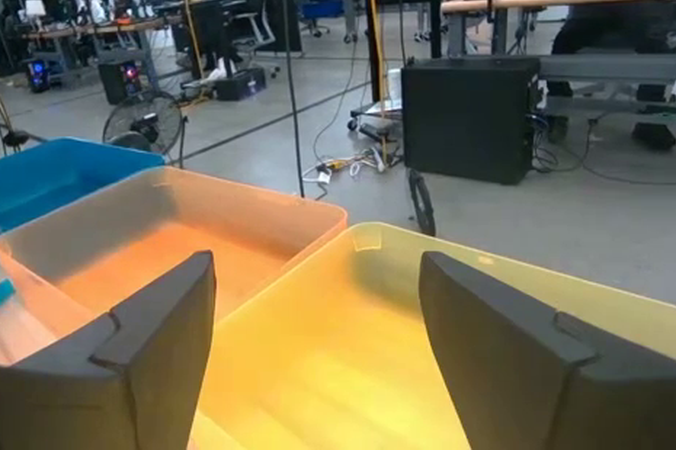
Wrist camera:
Operator: Would a 7.5 in advance of the TCP along its approach vector fall short of the blue marker at 0,292?
(A) Yes (B) No
Robot: A
Operator: From the fingertips, how far forward (along the gripper axis) is the yellow tray at 324,379?
(A) 6 in (B) 10 in
Robot: A
Operator: What's the lateral misalignment of the blue marker at 0,292 relative to the jaws?
(A) right 11 in (B) left 11 in
Robot: B
Operator: Is the yellow tray at 324,379 to your left, gripper-wise?
(A) Yes (B) No
Robot: B
